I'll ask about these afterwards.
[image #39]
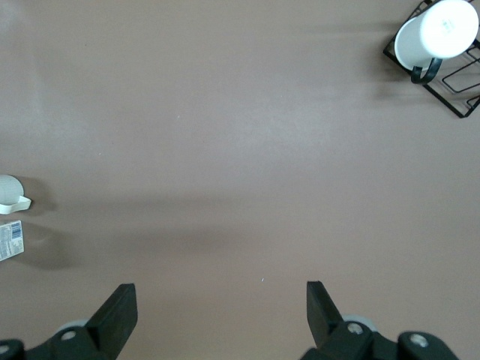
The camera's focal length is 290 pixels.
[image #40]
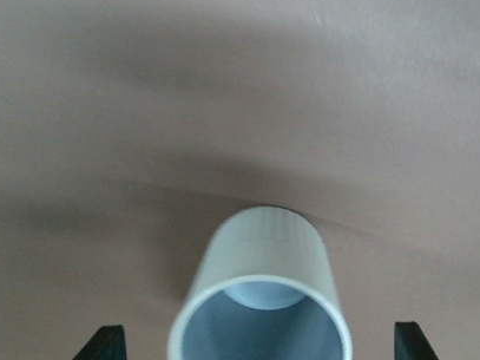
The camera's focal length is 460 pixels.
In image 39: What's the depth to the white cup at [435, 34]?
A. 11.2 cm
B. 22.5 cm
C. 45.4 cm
C
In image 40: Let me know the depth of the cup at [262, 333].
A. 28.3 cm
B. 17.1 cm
A
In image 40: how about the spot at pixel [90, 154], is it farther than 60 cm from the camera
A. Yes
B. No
B
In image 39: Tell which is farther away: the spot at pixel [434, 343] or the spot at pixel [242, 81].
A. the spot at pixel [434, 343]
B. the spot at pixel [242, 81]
B
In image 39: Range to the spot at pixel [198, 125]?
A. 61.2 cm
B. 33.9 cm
A
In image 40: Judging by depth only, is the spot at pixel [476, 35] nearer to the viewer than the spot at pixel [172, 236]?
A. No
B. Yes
B
